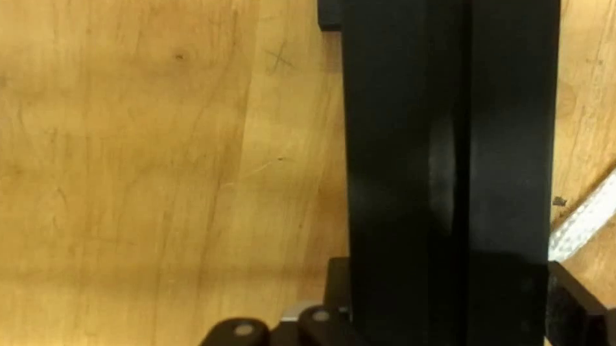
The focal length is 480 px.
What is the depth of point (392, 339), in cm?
14.8
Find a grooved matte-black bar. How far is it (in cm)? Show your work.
Pixel: (515, 8)
Edge pixels: (469, 184), (550, 184)
Apparent size = 550 − 469 = 81 px
Physical size ≈ 2.4 cm
Distance from the camera = focal length × physical size / apparent size = 480 × 2.4 / 81 = 14.2 cm
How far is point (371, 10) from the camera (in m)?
0.132
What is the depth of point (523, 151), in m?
0.140
